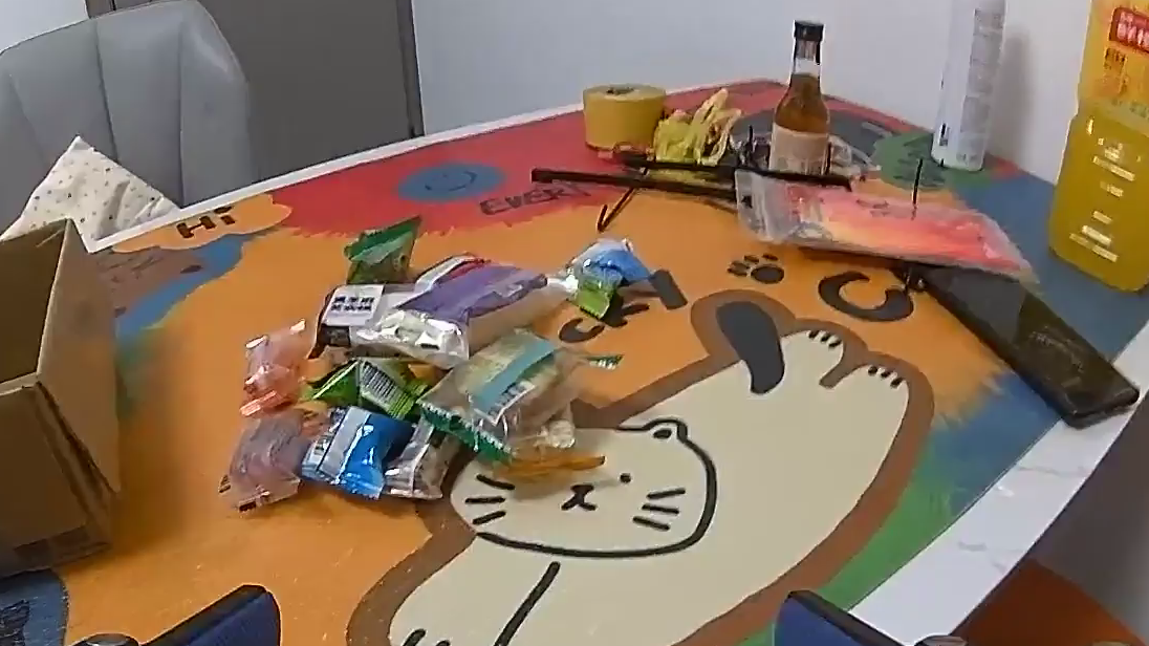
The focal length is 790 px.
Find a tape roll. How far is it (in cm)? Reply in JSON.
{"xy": [624, 113], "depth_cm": 69.0}
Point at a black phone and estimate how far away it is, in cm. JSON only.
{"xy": [1002, 313], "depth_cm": 44.6}
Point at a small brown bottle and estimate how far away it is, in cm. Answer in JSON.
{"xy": [804, 117], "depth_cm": 60.0}
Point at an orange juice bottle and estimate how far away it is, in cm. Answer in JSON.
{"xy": [1148, 57], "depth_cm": 38.7}
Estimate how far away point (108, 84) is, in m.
1.04
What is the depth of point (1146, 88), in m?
0.40
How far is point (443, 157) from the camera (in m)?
0.72
